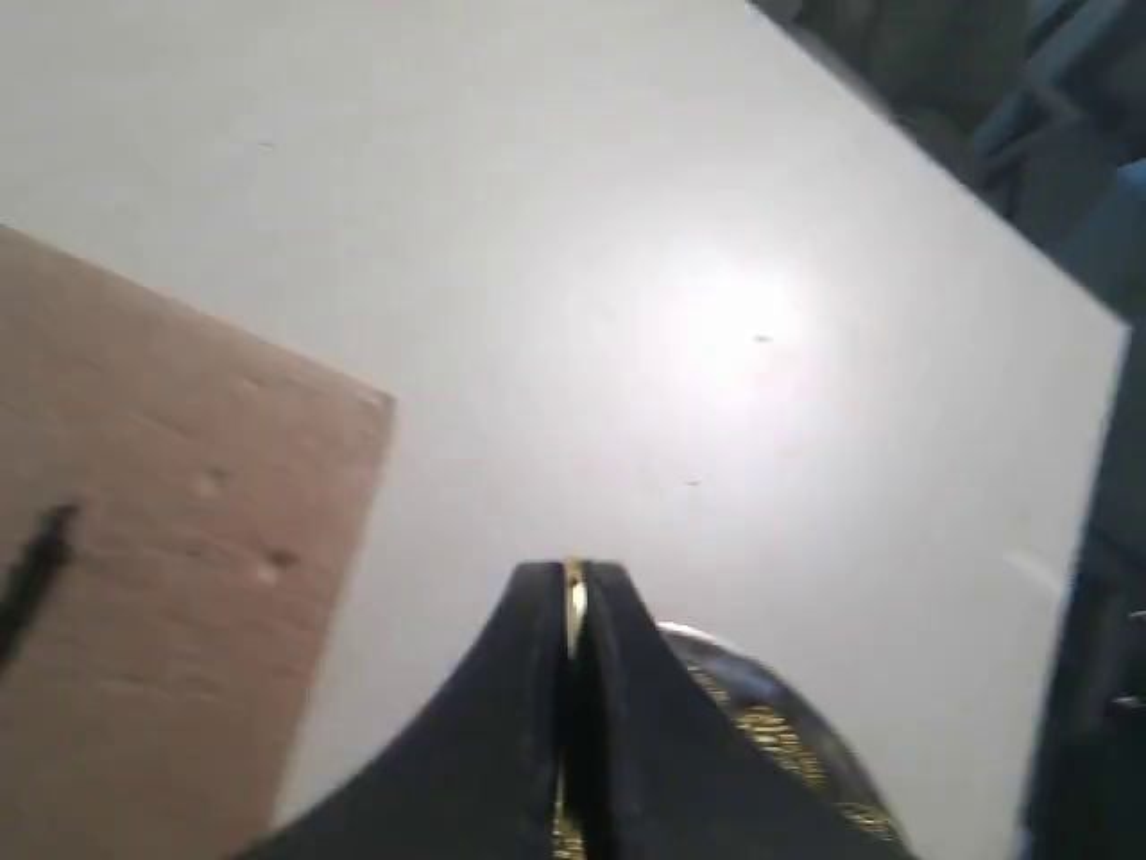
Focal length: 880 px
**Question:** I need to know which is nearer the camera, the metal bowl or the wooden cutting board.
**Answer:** the wooden cutting board

